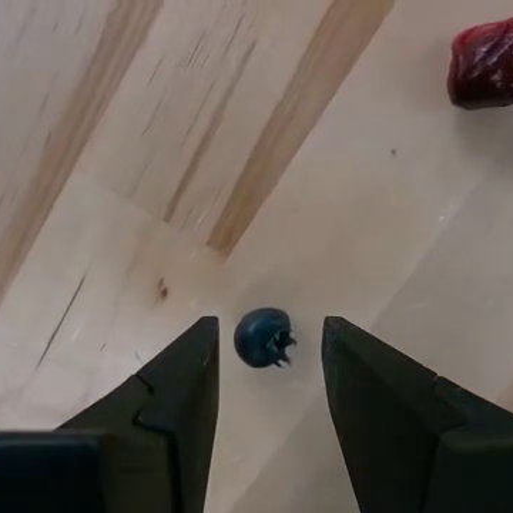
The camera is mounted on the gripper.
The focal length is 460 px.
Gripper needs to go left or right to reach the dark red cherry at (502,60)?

right

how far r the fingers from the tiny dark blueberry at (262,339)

around 0.6 centimetres

